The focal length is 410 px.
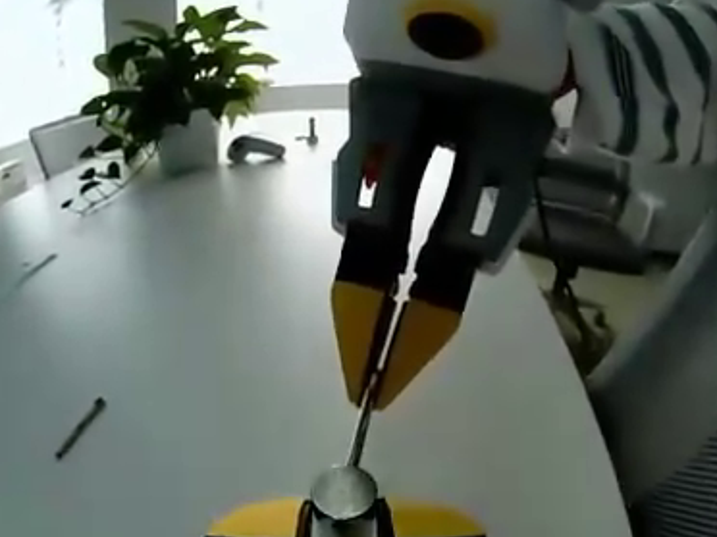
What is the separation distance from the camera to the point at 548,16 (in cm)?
9.7

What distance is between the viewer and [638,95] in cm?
16.2

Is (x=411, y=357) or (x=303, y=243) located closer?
(x=411, y=357)

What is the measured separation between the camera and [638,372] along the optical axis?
7.79 inches

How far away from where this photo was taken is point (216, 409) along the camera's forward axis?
0.22 m

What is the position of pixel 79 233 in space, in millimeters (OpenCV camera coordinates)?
(-402, -63, 496)

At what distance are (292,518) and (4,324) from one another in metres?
0.39

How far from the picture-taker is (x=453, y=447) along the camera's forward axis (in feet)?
0.64

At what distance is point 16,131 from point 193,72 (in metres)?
3.47

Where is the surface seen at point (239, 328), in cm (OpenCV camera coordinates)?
(-8.7, 4.3, 28.9)

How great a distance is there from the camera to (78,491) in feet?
0.50

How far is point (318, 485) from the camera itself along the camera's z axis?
4.39 inches

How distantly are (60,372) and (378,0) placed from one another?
30.2cm

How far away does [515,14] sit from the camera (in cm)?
9.7

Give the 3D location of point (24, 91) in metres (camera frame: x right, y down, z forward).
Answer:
(-2.848, -1.692, 2.432)

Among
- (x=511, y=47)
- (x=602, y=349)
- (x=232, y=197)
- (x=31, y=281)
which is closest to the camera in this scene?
(x=511, y=47)

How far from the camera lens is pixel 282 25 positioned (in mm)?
2110

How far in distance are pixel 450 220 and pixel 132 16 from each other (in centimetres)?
302.1

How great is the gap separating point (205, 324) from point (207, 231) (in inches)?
7.98

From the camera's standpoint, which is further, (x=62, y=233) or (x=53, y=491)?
(x=62, y=233)

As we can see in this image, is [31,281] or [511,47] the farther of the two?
[31,281]

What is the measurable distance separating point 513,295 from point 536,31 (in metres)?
0.26

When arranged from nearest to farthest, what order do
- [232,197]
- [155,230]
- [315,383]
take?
[315,383] → [155,230] → [232,197]
